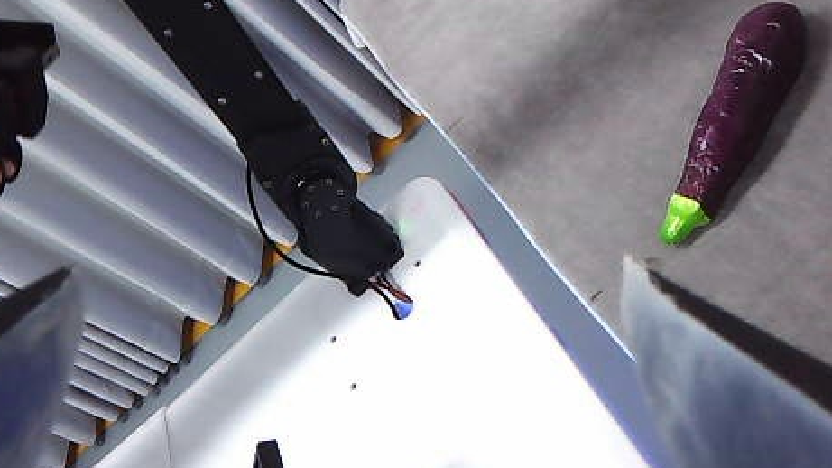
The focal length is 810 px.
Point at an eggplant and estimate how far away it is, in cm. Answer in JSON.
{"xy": [740, 111], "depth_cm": 49.3}
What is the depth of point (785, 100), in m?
0.508
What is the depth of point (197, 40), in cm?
48.6
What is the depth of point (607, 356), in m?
0.502
